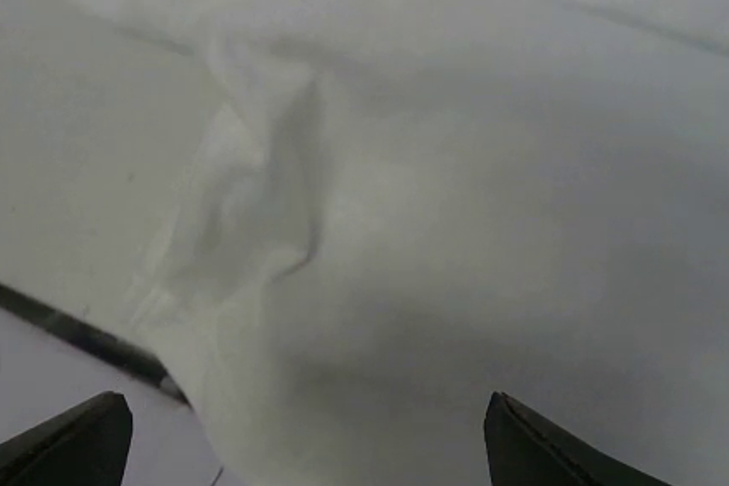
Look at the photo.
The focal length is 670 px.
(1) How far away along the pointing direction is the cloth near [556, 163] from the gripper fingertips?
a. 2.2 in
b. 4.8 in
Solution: a. 2.2 in
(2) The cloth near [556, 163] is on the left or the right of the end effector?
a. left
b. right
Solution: b. right
